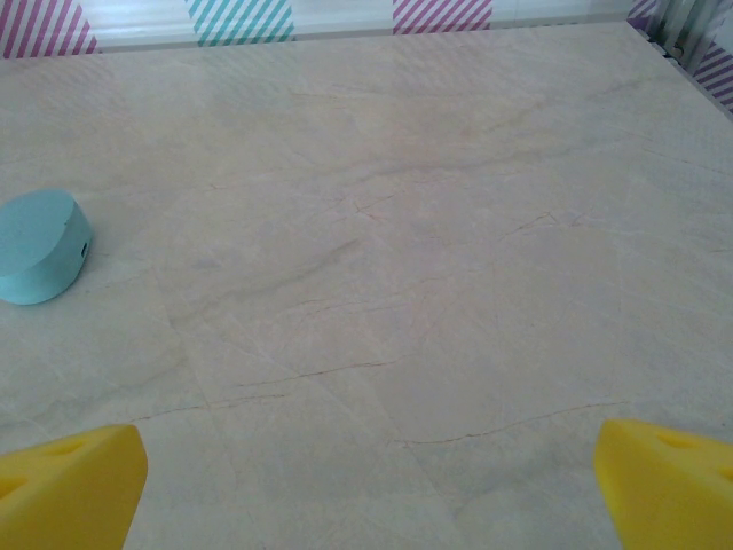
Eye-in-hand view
* **fingertip plane to the round teal case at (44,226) (centimetres):** 12.7
* **the round teal case horizontal offset from tool tip (centimetres; positive means left):** 14.9
* **the round teal case vertical misalignment, end effector frame (centimetres; positive means up):** 0.2
